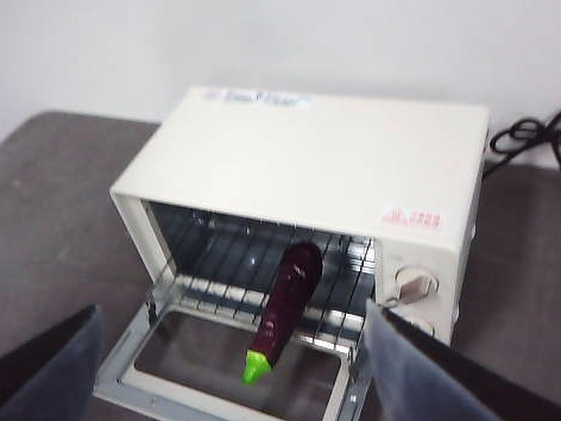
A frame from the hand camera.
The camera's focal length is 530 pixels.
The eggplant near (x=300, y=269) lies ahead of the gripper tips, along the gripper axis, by 15.1 inches.
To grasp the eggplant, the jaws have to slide right.
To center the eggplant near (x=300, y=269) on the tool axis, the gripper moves 2.5 inches right and 7.2 inches down.
